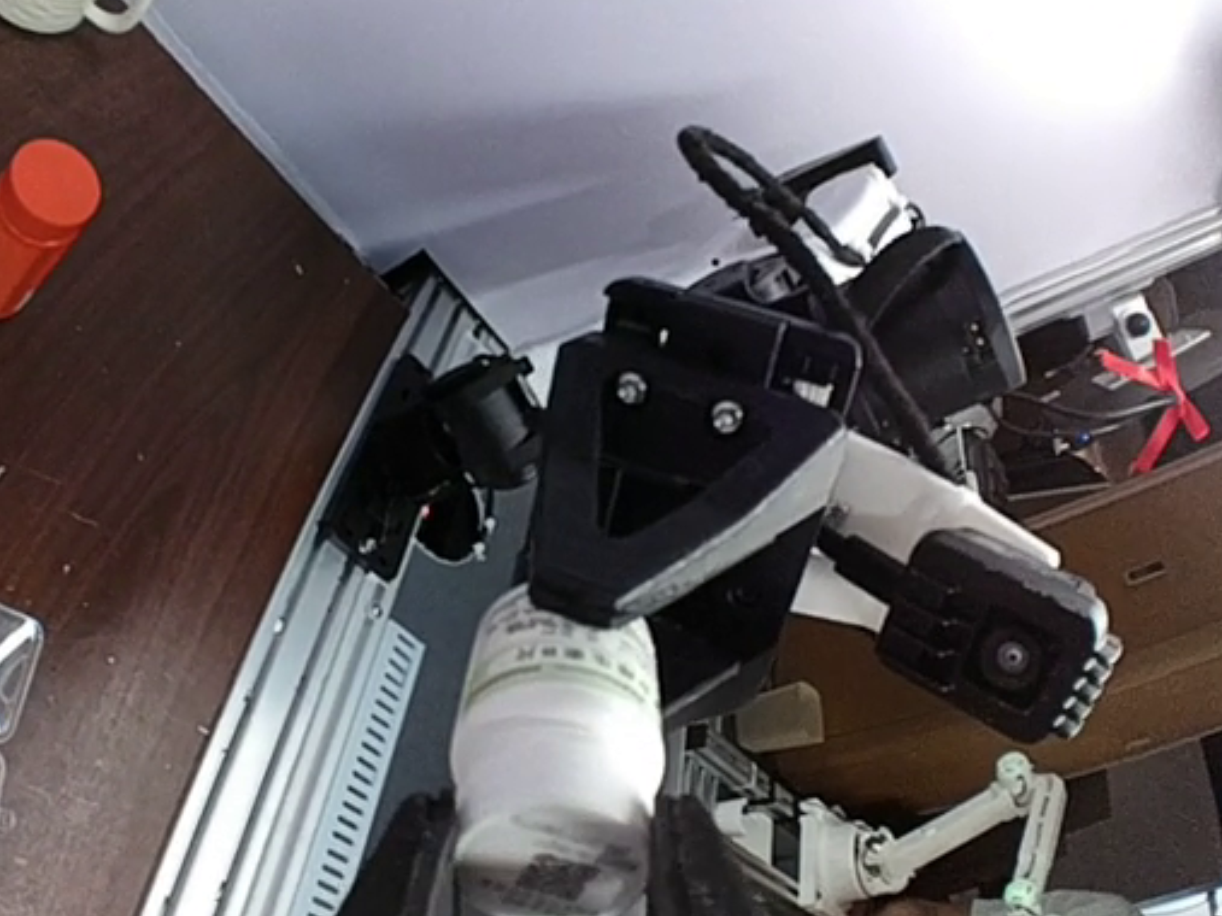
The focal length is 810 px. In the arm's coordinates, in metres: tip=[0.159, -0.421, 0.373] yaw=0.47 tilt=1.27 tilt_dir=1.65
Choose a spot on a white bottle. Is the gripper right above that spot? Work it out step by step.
White bottle: at (555, 741)
Where the gripper would land: (551, 835)
Error right in the image ≈ -0.004 m
Error up in the image ≈ 0.011 m
Image right, in the arm's axes = (cos(yaw), sin(yaw)) = (cos(0.47), sin(0.47)) = (0.892, 0.453)
Image up, in the arm's axes = (-sin(yaw), cos(yaw)) = (-0.453, 0.892)
Move = error right · image right + error up · image up = -0.004 · (0.892, 0.453) + 0.011 · (-0.453, 0.892) = (-0.009, 0.008) m
Goal = tip + move = (0.159, -0.421) + (-0.009, 0.008) = (0.150, -0.413) m
Distance to move = √((-0.009)² + 0.008²) = 0.012 m
Lined up (within 0.02 m)? 0.012 < 0.02, so yes
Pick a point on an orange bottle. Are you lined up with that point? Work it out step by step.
Orange bottle: at (47, 196)
Where the gripper would land: (551, 835)
Error right in the image ≈ -0.084 m
Error up in the image ≈ 0.272 m
Image right, in the arm's axes = (cos(yaw), sin(yaw)) = (cos(0.47), sin(0.47)) = (0.892, 0.453)
Image up, in the arm's axes = (-sin(yaw), cos(yaw)) = (-0.453, 0.892)
Move = error right · image right + error up · image up = -0.084 · (0.892, 0.453) + 0.272 · (-0.453, 0.892) = (-0.198, 0.205) m
Goal = tip + move = (0.159, -0.421) + (-0.198, 0.205) = (-0.039, -0.216) m
Distance to move = √((-0.198)² + 0.205²) = 0.285 m
Lined up (within 0.02 m)? 0.285 ≥ 0.02, so no
